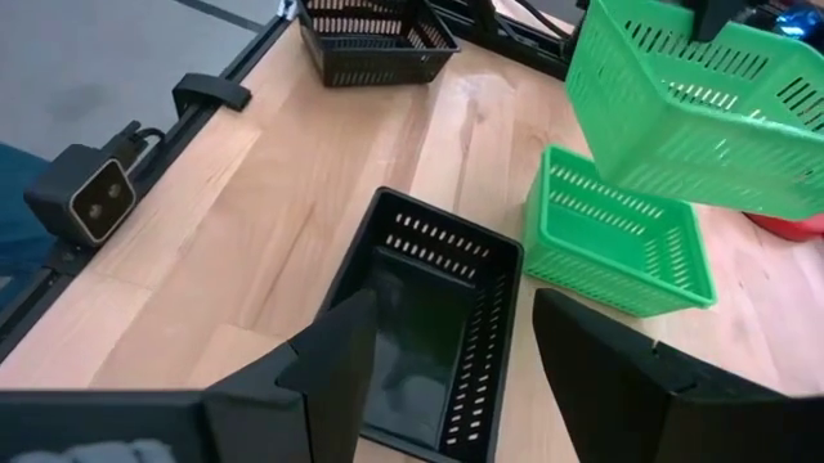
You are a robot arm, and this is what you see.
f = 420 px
[request] If only the gripper can move, must it move right to line up with the black basket at (388, 50)? (Y/N)
[reply] N.
[request] Across the image, toward the black basket at (388, 50), which way does the green basket at (699, 113) need to go? Left or right?
[reply] Left.
[request] What depth direction, closer to the camera or farther from it, takes the green basket at (699, 113) to the black basket at (388, 50)?
[reply] Farther.
